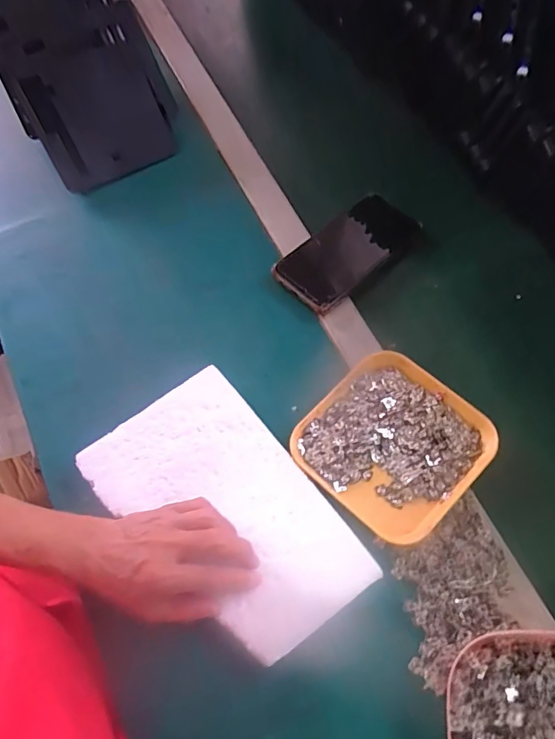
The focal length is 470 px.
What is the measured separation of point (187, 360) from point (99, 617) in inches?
10.54

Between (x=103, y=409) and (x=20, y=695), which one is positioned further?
(x=103, y=409)

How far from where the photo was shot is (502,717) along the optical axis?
27.3 cm

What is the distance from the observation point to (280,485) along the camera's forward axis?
389 millimetres

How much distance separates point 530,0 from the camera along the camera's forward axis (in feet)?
1.456

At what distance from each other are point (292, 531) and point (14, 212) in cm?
47.9

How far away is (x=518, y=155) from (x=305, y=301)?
0.837 feet

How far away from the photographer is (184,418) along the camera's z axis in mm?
429

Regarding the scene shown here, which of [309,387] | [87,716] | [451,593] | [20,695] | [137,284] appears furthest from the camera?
[137,284]

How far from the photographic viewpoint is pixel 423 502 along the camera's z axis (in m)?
0.382

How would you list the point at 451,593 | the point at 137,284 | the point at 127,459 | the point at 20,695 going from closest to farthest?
the point at 20,695 < the point at 451,593 < the point at 127,459 < the point at 137,284

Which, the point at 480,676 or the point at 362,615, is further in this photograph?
the point at 362,615

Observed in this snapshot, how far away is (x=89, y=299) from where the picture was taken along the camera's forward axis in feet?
1.761

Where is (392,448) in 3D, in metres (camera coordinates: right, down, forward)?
(0.103, 0.074, 0.406)

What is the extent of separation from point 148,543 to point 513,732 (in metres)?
0.287

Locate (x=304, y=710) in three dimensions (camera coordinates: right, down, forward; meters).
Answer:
(0.020, 0.263, 0.315)

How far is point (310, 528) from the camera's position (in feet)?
1.213

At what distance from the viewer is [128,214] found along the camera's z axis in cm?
57.6

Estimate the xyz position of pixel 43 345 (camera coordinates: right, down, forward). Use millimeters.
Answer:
(-236, -16, 508)

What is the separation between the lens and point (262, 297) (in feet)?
1.697

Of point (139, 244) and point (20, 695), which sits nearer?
point (20, 695)

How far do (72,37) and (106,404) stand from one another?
1.346 ft

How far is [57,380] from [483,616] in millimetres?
450
